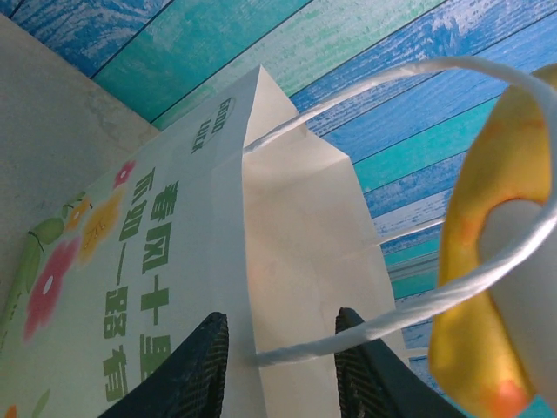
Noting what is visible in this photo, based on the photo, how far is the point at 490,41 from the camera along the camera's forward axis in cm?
44.4

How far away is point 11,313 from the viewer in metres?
0.244

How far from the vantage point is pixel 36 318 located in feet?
0.679

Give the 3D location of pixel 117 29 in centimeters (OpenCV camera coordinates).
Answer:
(-19.1, -21.2, 39.6)

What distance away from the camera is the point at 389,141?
579mm

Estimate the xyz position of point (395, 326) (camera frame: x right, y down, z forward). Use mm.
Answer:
(24, 24, 70)

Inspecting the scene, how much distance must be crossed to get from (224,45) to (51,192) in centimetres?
26.1

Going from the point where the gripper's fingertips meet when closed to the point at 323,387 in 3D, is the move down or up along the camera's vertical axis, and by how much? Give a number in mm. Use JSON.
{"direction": "down", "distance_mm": 76}

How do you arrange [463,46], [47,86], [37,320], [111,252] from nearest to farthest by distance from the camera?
[111,252], [37,320], [47,86], [463,46]

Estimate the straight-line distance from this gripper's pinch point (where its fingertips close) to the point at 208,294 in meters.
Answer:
0.033

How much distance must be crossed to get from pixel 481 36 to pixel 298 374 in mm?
470

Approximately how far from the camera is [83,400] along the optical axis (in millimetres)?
149

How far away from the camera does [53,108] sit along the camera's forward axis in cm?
36.5

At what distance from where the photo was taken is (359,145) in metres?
0.584

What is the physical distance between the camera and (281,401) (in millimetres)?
215

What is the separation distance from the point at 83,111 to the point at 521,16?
549 millimetres

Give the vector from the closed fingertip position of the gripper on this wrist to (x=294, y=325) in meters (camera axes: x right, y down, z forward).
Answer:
(0.010, 0.049, 0.145)

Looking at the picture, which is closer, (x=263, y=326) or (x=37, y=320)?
(x=37, y=320)

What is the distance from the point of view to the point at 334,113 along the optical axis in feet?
1.721

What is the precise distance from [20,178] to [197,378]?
13.34 inches

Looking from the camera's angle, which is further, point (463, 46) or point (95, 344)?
point (463, 46)

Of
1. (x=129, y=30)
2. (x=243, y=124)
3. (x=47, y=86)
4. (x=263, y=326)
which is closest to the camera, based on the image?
(x=243, y=124)

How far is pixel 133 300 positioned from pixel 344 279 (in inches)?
5.59

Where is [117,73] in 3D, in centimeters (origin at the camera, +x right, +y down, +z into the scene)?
(-21.2, -17.7, 44.0)

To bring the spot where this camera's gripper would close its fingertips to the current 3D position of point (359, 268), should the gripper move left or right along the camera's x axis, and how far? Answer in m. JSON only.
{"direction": "right", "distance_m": 0.054}

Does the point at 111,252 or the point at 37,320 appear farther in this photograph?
the point at 37,320

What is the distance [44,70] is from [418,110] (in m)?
0.502
